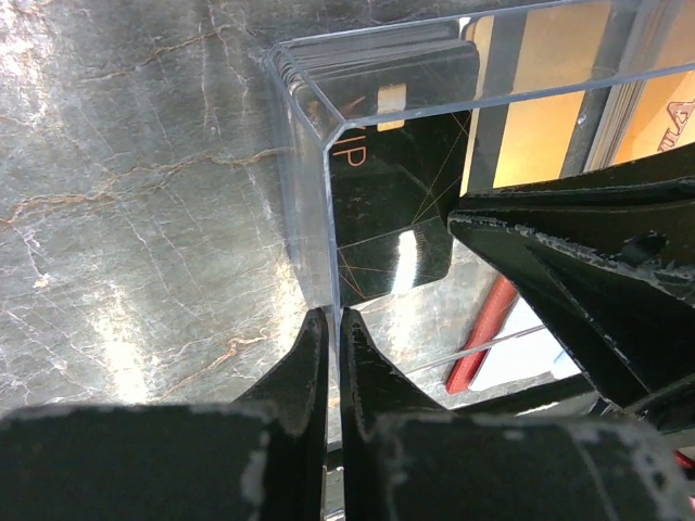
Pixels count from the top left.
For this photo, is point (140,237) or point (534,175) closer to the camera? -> point (140,237)
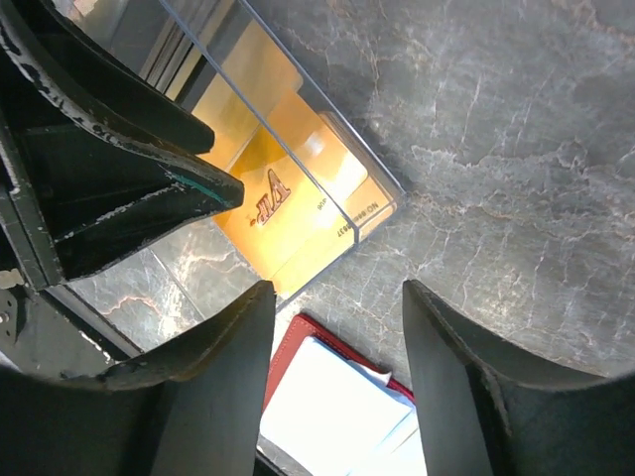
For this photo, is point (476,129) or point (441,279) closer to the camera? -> point (476,129)
